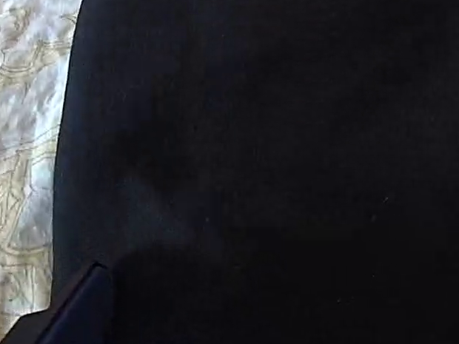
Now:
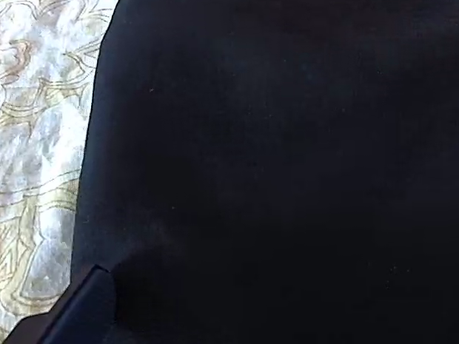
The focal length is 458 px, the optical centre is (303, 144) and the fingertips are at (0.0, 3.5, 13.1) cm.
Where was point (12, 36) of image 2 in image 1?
[12, 5]
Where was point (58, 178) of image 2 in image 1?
[51, 131]
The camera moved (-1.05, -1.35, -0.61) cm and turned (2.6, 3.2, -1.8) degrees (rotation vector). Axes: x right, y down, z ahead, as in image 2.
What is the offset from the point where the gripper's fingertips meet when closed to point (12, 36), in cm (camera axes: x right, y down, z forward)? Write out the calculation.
In image 1: (12, 5)
Lens distortion: too large to triangulate
Depth: about 19.7 cm
Right of the camera: about -15.0 cm
Down from the camera: about -5.6 cm
Offset = (right, down, depth) - fingertips = (-15.0, -5.6, 19.7) - (0.0, 3.5, 13.1) = (-15.0, -9.1, 6.6) cm
If I closed now, would that point be between the fingertips? no
